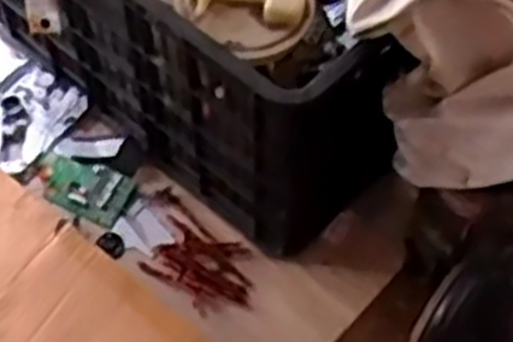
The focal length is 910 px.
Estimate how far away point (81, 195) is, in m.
0.979
